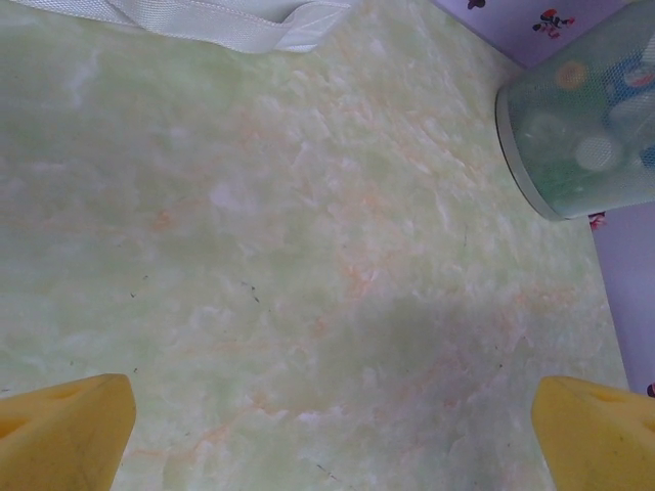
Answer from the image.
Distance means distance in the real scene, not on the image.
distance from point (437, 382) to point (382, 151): 205 mm
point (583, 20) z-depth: 599 mm
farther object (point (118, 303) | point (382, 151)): point (382, 151)
